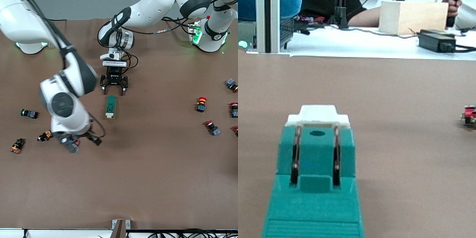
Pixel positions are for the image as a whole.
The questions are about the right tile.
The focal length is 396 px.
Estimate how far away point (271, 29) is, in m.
0.702
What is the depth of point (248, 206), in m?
0.240
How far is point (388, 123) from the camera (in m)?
0.392
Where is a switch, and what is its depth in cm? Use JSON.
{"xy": [313, 228], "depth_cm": 16.7}
